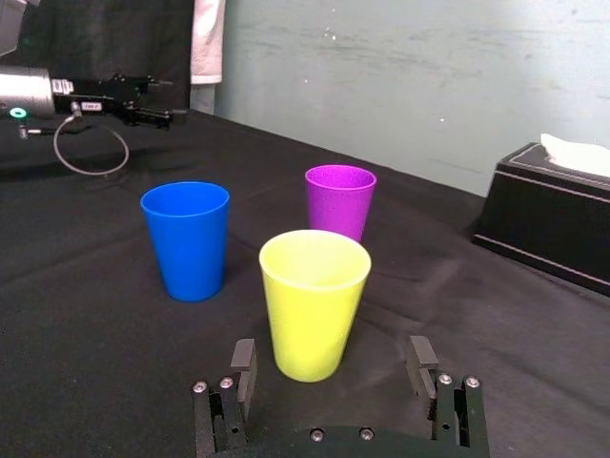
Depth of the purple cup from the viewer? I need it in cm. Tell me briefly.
31.7 cm from the camera.
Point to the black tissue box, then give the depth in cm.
(554, 224), 35.3 cm
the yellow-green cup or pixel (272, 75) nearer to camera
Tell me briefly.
That's the yellow-green cup.
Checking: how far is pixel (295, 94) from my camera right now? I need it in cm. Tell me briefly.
Its depth is about 106.0 cm.
